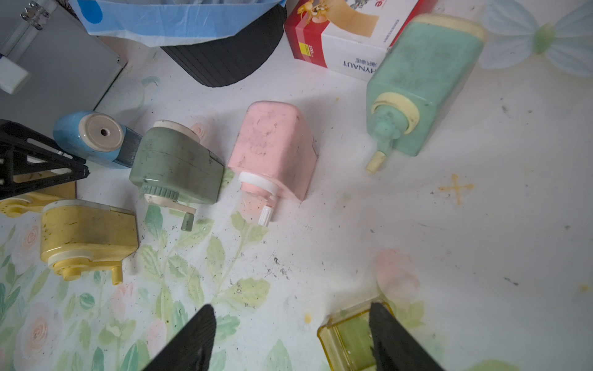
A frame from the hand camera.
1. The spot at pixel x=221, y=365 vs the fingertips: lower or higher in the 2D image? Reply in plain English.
In the 2D image, the spot at pixel x=221, y=365 appears lower than the fingertips.
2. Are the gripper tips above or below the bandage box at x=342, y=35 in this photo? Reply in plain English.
In the photo, the gripper tips are below the bandage box at x=342, y=35.
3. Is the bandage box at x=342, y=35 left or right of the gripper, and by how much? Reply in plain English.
About 0.051m to the right.
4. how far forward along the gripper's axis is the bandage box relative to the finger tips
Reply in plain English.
0.194m forward.
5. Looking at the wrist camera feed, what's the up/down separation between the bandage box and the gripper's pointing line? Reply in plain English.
Should be 0.128m up.
